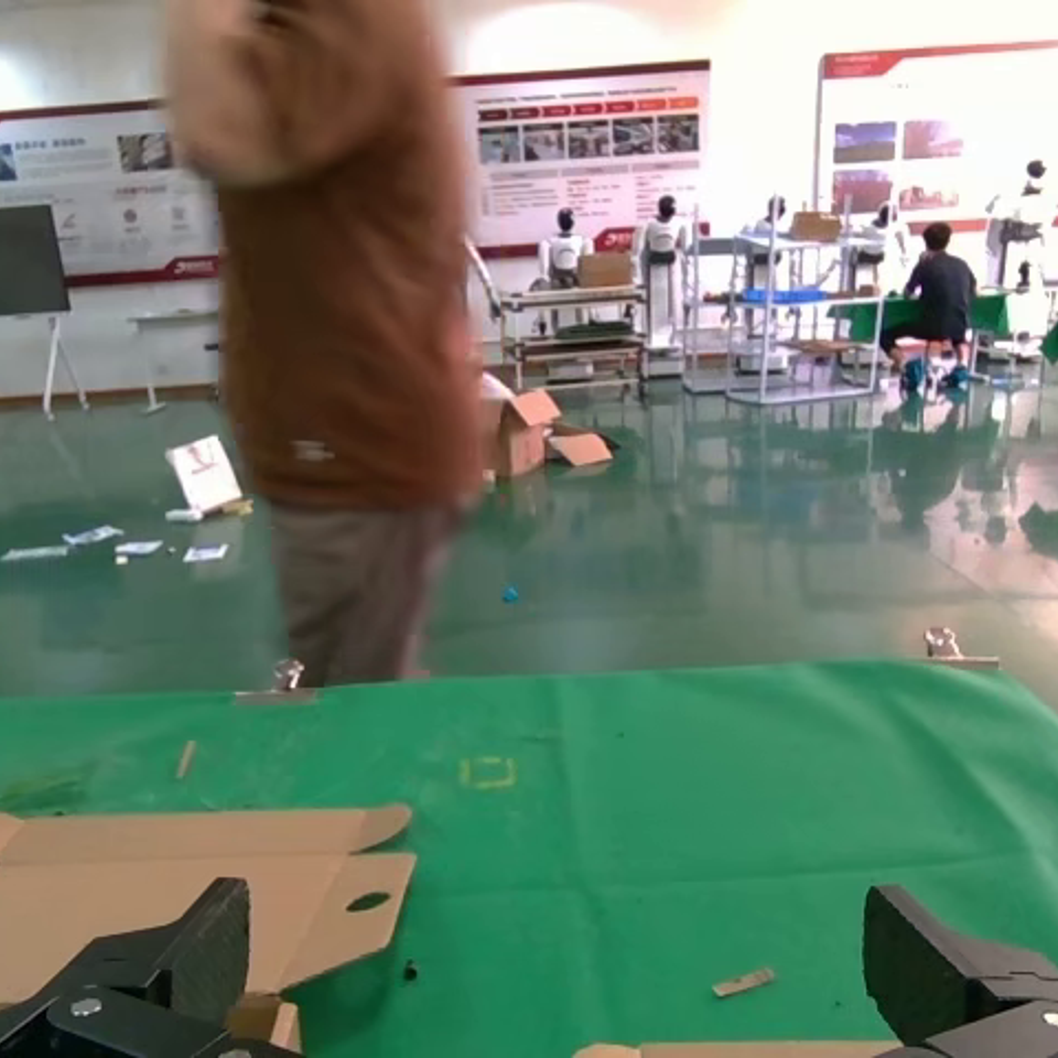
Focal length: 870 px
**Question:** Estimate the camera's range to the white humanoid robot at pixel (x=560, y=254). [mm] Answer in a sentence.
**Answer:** From where the picture was taken, the white humanoid robot at pixel (x=560, y=254) is about 6303 mm away.

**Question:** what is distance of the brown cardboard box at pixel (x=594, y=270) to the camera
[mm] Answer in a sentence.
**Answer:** The z-distance from the camera to the brown cardboard box at pixel (x=594, y=270) is 6128 mm.

